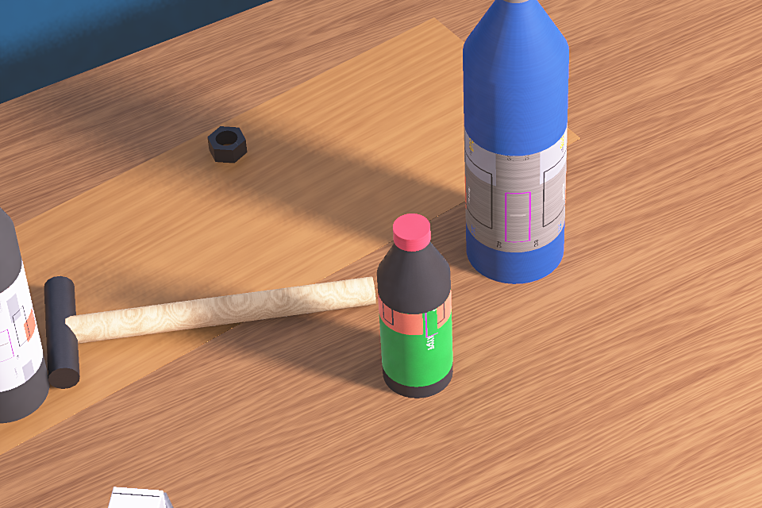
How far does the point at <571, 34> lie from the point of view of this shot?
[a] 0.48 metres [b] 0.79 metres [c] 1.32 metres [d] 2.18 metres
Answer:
[d] 2.18 metres
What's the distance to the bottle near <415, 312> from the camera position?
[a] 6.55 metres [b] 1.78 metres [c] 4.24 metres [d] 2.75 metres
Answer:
[b] 1.78 metres
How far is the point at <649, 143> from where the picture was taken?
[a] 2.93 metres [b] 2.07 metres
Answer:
[b] 2.07 metres
